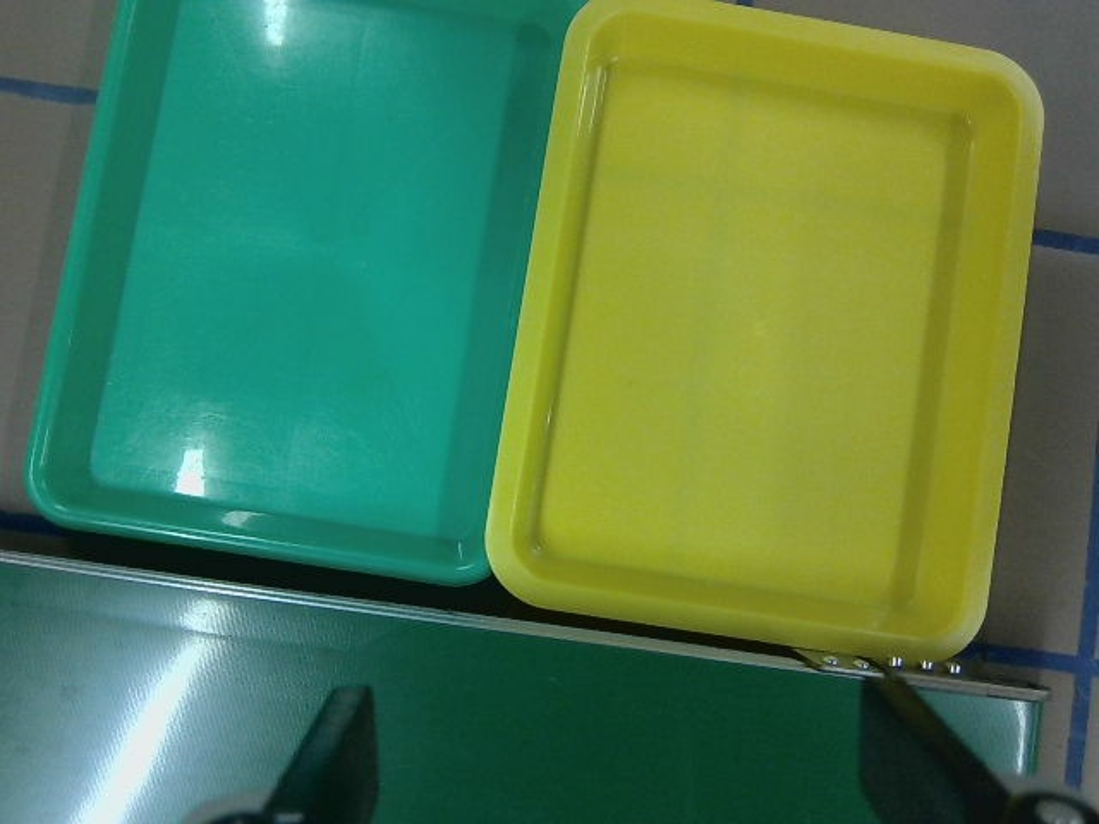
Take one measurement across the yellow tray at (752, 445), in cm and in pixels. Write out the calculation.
Physical size ≈ 25.8 cm
Opposite edges: (526, 289), (1014, 362)
Apparent size = √((1014 − 526)² + (362 − 289)²) = 493 px
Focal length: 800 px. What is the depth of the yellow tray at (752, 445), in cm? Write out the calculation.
Depth = focal length × physical size / apparent size = 800 × 25.8 / 493 = 41.9 cm
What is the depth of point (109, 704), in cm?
35.7
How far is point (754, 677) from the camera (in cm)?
36.7
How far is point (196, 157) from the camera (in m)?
0.440
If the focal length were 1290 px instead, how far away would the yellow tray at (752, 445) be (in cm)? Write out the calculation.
Depth = focal length × physical size / apparent size = 1290 × 25.8 / 493 = 67.5 cm
